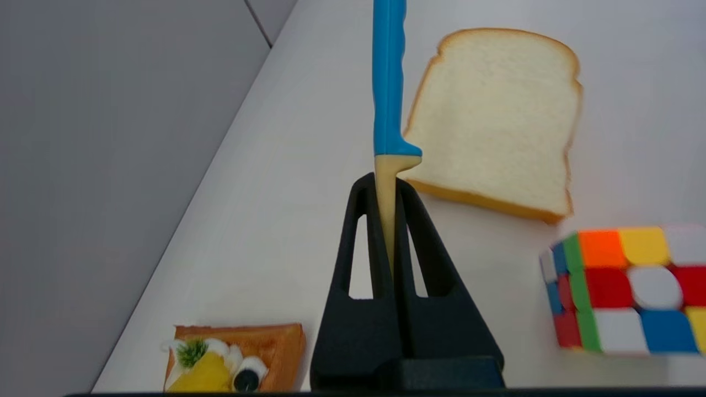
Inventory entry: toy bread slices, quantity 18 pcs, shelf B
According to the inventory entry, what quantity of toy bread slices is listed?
18 pcs
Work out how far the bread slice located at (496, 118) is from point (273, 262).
185 millimeters.
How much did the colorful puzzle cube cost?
Can't tell from the photo.
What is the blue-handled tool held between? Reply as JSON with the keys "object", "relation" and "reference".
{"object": "blue-handled tool", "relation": "held between", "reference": "black gripper fingers"}
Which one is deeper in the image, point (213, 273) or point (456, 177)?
Point (213, 273).
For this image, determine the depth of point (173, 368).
200 millimeters.
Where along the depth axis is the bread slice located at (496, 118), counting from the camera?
232 millimeters.
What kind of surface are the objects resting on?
They are resting on a smooth, white, flat surface.
